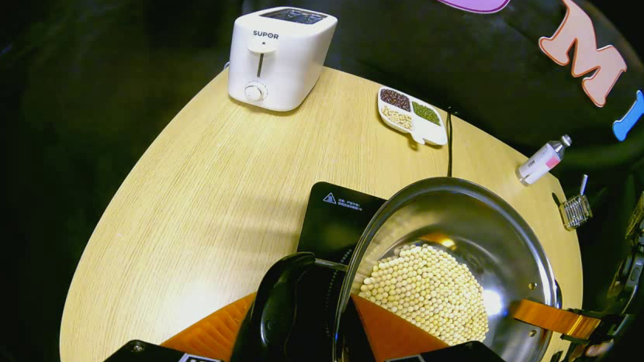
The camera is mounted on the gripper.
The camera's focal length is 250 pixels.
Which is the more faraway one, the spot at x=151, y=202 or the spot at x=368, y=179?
The spot at x=368, y=179.
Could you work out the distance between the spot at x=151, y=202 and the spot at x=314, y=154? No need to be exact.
0.22 meters.
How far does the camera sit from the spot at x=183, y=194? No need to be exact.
0.23 meters.
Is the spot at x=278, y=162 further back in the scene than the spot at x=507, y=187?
No.
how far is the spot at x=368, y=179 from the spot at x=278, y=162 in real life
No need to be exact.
0.13 meters.
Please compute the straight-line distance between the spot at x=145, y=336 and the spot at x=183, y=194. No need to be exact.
0.17 meters.
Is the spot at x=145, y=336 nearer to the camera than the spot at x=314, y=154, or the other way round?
The spot at x=145, y=336.
